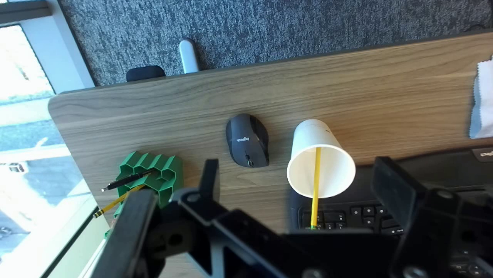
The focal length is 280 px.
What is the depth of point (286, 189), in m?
0.54
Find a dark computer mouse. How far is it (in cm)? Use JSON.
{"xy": [247, 136], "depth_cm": 45.2}
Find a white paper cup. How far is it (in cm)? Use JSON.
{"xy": [314, 135], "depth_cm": 40.6}
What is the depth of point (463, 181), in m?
0.45
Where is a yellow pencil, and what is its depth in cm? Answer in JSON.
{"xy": [316, 182], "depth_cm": 41.5}
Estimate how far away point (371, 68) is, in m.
0.42
